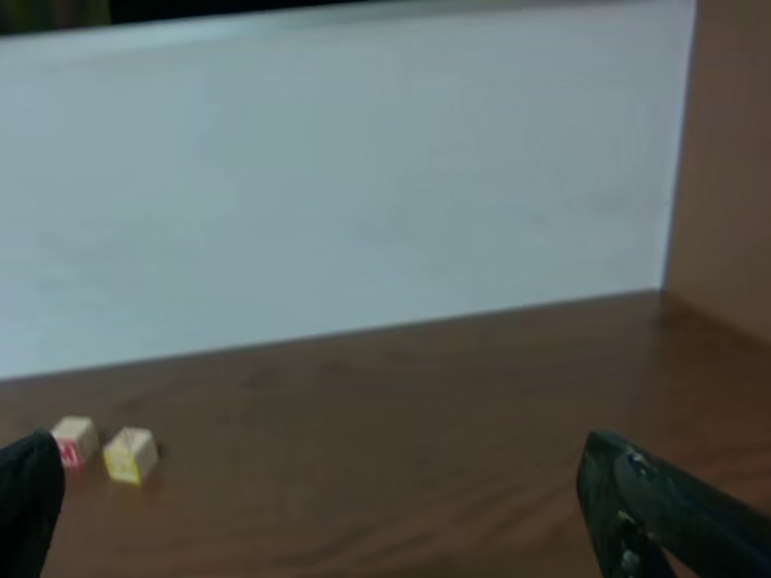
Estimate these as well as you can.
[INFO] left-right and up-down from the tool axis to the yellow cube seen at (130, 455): Left: 15.0 centimeters, down: 23.1 centimeters.
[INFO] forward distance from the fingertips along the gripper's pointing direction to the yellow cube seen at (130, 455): 25.7 centimeters.
